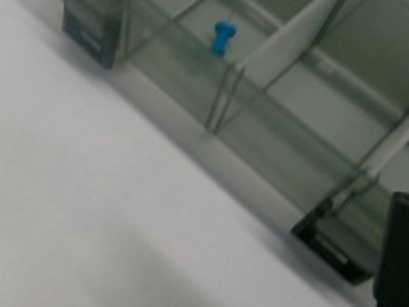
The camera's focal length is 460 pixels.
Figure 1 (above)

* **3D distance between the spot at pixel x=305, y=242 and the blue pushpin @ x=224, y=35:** 8.8 cm
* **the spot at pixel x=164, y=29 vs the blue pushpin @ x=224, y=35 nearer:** The spot at pixel x=164, y=29
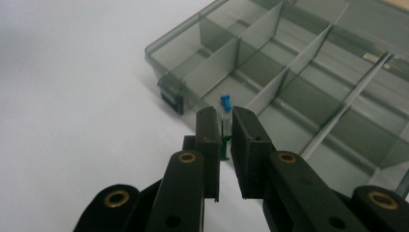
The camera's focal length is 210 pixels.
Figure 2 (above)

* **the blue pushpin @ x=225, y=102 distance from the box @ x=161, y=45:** 7.4 cm
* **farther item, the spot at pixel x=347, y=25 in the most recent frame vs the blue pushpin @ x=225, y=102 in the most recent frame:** The spot at pixel x=347, y=25 in the most recent frame
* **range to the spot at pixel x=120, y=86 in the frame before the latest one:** 18.5 cm
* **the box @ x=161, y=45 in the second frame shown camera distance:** 18.1 cm
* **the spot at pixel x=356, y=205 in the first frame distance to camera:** 14.1 cm
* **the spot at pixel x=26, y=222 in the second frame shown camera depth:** 15.5 cm
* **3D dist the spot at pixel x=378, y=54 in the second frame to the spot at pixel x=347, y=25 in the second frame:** 9.1 cm
